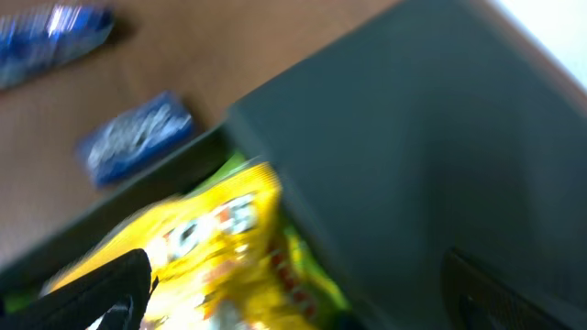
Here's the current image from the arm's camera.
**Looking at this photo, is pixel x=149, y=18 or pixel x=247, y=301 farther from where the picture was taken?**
pixel x=149, y=18

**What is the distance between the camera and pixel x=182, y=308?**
13.4 cm

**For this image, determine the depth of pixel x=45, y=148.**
23.1 cm

